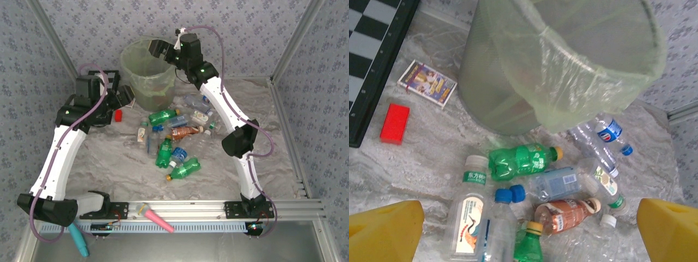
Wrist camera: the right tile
depth reading for the red block at <394, 122> = 0.340 m
depth reading for pixel <372, 77> = 0.335 m
depth reading for pixel <449, 157> = 0.393 m
